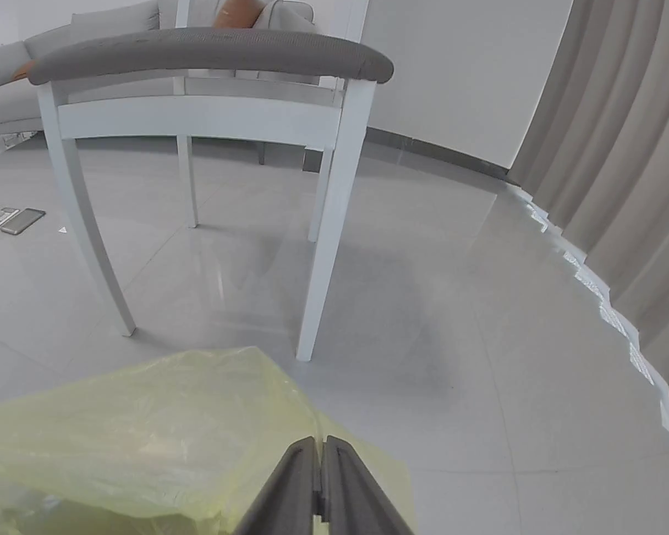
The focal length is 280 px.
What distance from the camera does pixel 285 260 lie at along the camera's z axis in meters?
0.701

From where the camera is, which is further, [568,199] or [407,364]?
[568,199]

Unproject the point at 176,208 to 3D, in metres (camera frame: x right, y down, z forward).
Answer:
(-0.488, -0.191, 0.809)

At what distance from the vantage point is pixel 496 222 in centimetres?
118.7

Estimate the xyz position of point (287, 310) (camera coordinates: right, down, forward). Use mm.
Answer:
(-96, 88, 573)

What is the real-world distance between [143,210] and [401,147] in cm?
157.0

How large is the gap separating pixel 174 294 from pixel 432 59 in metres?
1.791

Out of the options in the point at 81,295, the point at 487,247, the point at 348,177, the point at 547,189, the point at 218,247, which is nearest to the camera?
the point at 348,177

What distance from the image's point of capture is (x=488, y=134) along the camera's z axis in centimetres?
165.5

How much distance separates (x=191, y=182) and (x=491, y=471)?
899 millimetres

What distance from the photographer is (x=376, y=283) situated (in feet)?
2.279

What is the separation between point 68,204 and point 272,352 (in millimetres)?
395

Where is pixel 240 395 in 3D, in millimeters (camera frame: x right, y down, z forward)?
(-149, 201, 410)

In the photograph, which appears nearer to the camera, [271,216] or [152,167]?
[271,216]

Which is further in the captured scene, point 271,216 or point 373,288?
point 271,216

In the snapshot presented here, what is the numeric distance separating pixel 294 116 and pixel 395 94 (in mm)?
1671

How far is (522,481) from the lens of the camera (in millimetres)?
356

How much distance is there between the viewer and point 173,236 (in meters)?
0.699

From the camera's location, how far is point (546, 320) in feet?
2.342

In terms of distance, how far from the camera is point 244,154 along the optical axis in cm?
126.7

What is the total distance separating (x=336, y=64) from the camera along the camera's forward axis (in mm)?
203

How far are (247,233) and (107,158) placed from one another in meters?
1.008

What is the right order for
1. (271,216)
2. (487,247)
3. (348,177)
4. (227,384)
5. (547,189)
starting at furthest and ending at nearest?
(547,189), (487,247), (271,216), (227,384), (348,177)
